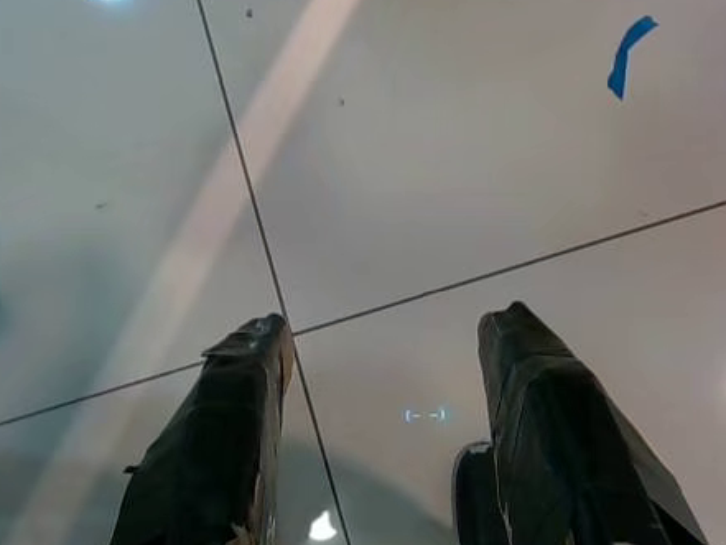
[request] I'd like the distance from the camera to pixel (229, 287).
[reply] 721 mm
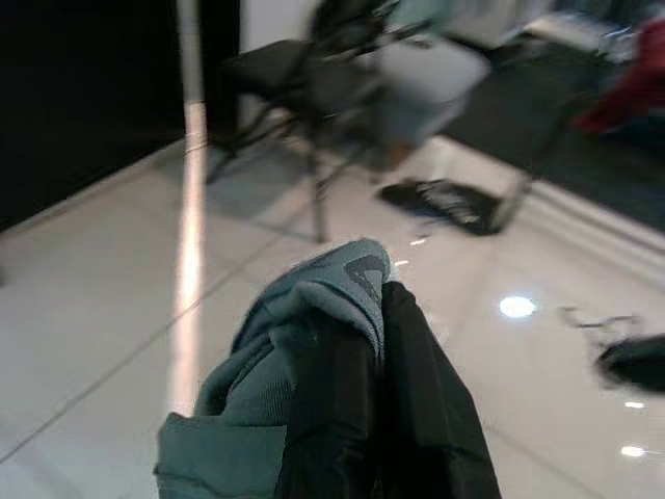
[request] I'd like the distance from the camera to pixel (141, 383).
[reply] 840 mm
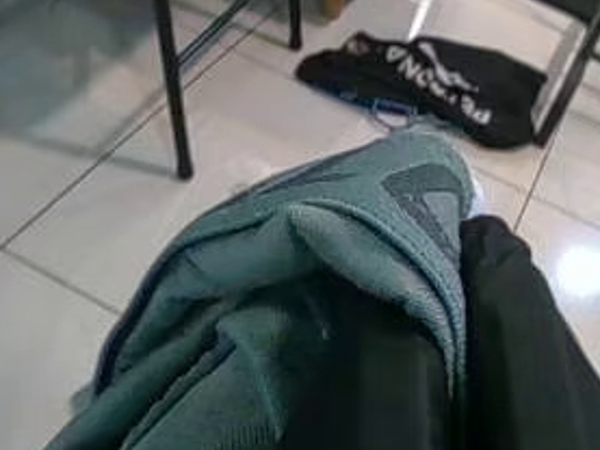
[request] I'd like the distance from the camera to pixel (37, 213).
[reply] 1119 mm
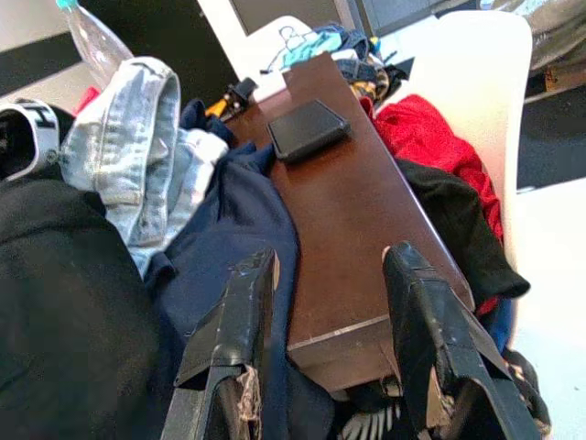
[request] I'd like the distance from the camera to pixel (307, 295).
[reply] 207 mm
